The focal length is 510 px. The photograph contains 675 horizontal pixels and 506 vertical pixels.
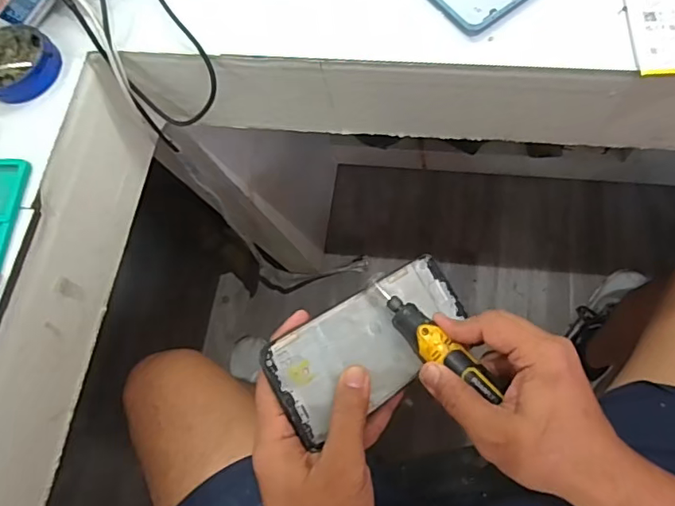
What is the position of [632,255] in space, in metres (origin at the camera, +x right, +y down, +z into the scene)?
(0.646, 0.005, 1.039)

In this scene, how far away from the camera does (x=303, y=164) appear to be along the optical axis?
971 mm

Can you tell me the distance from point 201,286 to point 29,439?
82.2cm

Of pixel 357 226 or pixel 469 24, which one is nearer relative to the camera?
pixel 469 24

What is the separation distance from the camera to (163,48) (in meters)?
0.428

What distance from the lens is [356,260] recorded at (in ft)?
3.755

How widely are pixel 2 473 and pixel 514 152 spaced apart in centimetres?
95.8

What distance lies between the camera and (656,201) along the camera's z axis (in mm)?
1045

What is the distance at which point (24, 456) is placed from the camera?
1.390 ft

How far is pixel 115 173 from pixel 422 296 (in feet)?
0.966

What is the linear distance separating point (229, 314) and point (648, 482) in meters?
0.960

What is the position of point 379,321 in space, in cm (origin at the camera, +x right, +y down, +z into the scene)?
(3.3, 4.9, 38.3)

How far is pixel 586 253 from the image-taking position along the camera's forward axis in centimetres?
106.3

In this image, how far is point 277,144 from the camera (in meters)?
0.816

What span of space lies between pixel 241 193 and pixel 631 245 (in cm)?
84.7

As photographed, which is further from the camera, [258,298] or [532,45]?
[258,298]

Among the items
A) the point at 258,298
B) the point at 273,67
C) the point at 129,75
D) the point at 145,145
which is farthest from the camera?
the point at 258,298

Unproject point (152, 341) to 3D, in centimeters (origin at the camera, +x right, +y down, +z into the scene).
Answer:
(-39.7, 18.6, 121.4)

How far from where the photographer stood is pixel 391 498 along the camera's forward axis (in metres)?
0.550

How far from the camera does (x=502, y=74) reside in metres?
0.373

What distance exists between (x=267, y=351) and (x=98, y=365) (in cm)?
92.8

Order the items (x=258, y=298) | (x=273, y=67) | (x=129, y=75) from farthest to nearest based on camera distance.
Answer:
(x=258, y=298) → (x=129, y=75) → (x=273, y=67)

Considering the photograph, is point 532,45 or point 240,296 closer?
point 532,45
